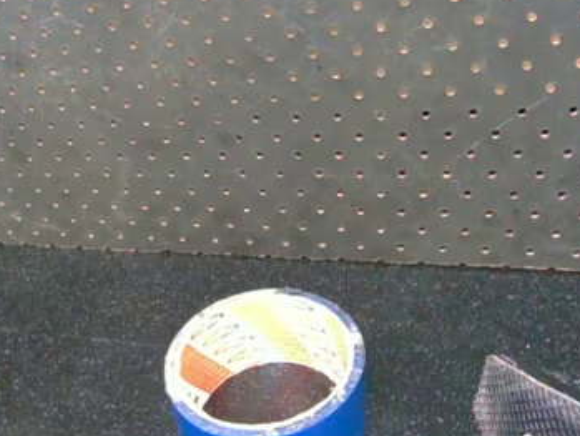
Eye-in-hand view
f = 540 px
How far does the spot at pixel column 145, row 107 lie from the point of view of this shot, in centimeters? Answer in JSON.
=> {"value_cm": 36.7}
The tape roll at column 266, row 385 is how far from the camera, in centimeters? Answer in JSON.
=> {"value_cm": 28.9}
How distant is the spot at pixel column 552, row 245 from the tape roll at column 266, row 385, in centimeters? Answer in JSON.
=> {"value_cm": 19.6}
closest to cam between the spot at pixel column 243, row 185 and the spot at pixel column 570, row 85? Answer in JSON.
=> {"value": "spot at pixel column 570, row 85"}
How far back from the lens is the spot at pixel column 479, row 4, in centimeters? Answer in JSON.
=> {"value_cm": 29.1}
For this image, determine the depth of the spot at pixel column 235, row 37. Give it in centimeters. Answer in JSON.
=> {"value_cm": 32.8}
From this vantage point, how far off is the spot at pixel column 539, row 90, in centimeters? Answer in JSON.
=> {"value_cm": 30.7}
